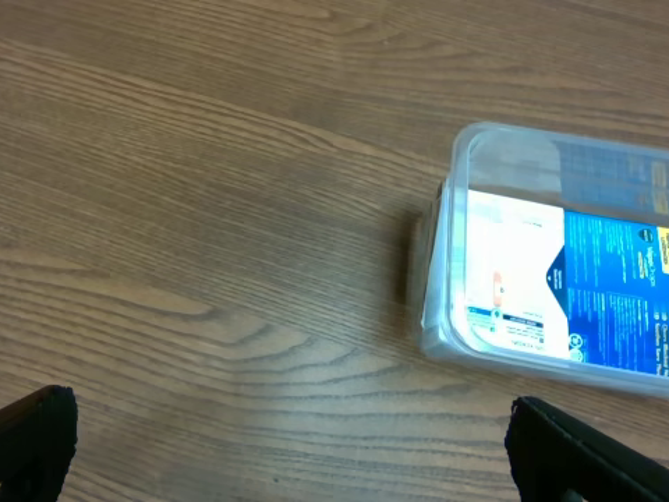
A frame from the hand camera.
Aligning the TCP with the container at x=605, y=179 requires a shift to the right.
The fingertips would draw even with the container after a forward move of 20.4 cm.
